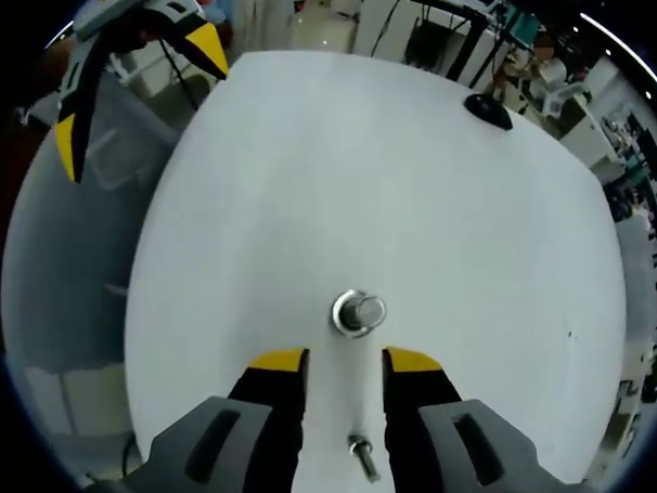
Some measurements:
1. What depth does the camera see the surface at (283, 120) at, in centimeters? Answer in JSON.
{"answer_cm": 24.0}
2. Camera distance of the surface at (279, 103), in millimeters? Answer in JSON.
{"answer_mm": 251}
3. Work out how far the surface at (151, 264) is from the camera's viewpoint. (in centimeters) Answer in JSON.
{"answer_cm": 17.8}
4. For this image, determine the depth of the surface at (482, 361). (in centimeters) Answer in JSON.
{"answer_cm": 17.0}
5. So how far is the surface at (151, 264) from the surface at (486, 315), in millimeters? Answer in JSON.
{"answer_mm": 338}
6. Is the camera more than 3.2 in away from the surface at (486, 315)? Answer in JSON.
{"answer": true}
